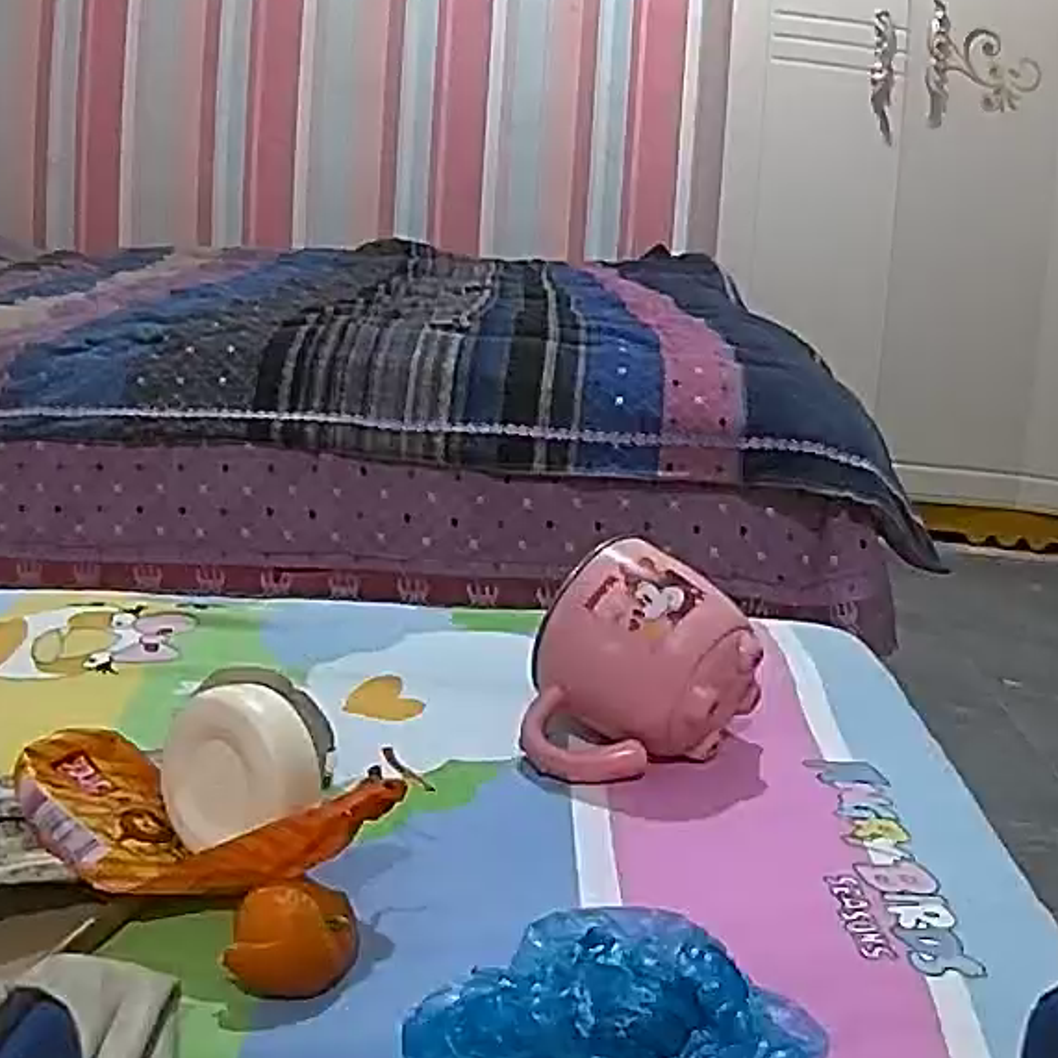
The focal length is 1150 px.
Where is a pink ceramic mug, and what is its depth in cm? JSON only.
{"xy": [649, 654], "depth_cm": 43.6}
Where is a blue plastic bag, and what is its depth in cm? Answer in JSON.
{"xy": [617, 1023], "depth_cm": 26.1}
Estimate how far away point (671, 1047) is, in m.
0.261
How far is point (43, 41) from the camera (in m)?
2.750
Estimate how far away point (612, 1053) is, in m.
0.262
